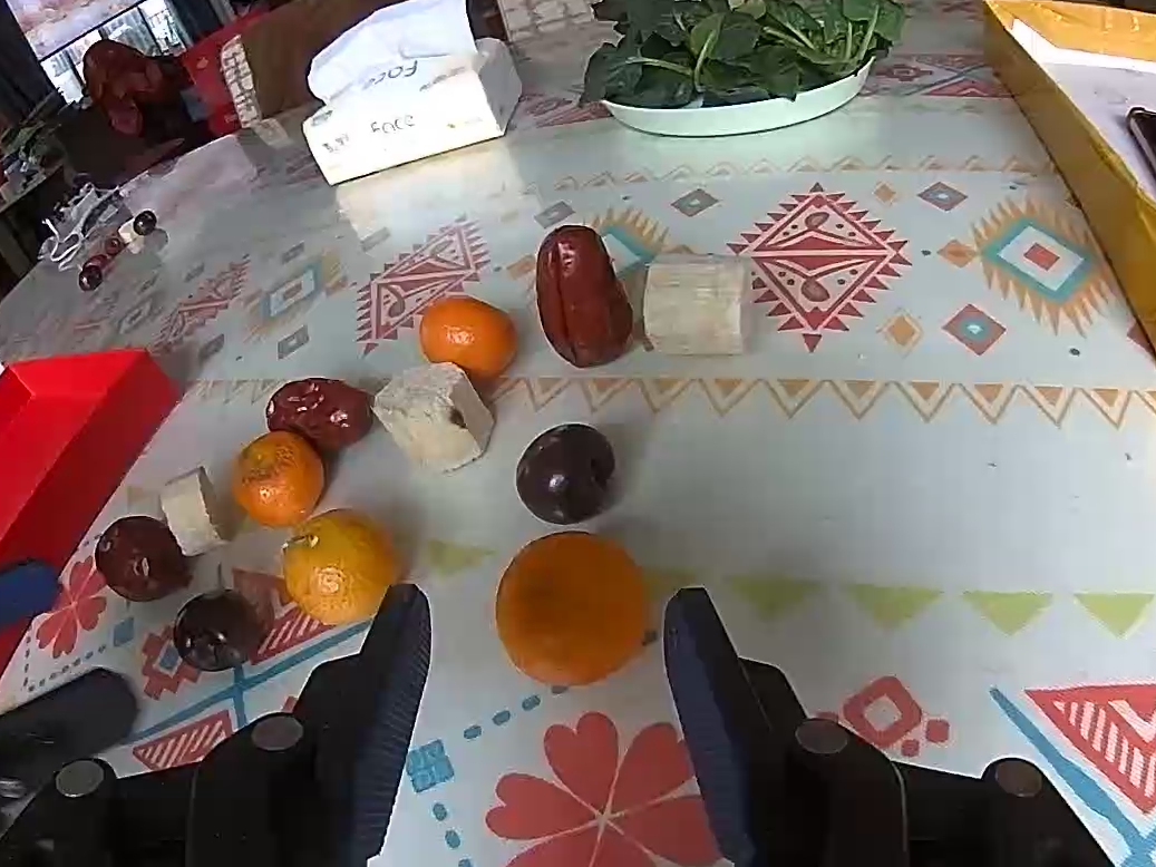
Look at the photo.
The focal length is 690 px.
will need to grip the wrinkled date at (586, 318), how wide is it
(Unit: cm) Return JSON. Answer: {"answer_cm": 2.8}
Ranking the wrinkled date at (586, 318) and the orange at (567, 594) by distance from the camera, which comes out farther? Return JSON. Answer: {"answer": "wrinkled date"}
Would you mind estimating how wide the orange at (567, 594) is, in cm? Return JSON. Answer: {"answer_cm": 3.4}
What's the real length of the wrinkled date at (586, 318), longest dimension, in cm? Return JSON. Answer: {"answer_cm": 4.7}
